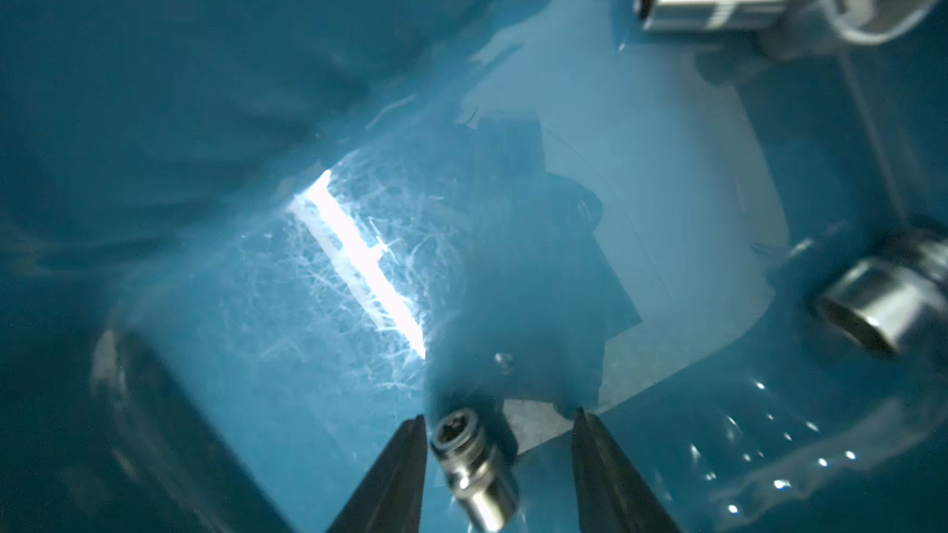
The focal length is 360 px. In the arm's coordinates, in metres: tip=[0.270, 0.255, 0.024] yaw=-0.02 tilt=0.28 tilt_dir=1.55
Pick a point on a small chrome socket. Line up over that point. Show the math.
Small chrome socket: pixel (473, 468)
Going straight down, the gripper lands at: (497, 410)
Offset right in the image ~ -0.006 m
Offset up in the image ~ -0.007 m
Image right, in the arm's axes = (cos(yaw), sin(yaw)) = (cos(-0.02), sin(-0.02)) = (1.000, -0.020)
Image up, in the arm's axes = (-sin(yaw), cos(yaw)) = (0.020, 1.000)
Move = offset right * image right + offset up * image up = -0.006 * (1.000, -0.020) + (-0.007) * (0.020, 1.000) = (-0.006, -0.007) m
Goal = tip + move = (0.270, 0.255) + (-0.006, -0.007) = (0.264, 0.248) m
Length of the move = sqrt((-0.006)**2 + (-0.007)**2) = 0.009 m
Lined up to begin with (within 0.02 m)? 0.009 < 0.02, so yes
